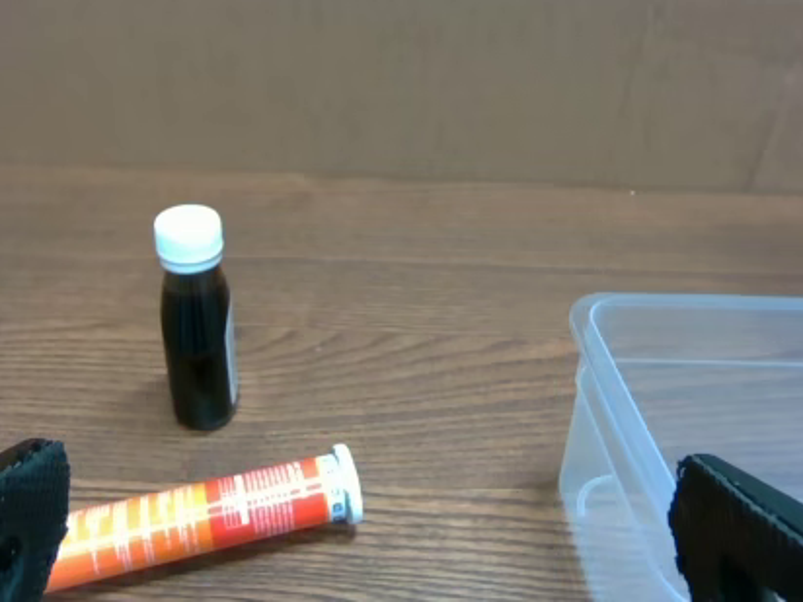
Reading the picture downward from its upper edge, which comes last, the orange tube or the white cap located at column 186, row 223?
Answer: The orange tube.
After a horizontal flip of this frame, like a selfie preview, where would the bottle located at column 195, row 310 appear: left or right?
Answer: Right.
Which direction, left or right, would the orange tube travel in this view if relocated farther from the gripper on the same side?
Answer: Left.
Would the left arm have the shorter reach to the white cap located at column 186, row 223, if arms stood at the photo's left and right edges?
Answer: Yes.
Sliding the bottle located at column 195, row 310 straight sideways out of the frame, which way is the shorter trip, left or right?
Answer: Left.
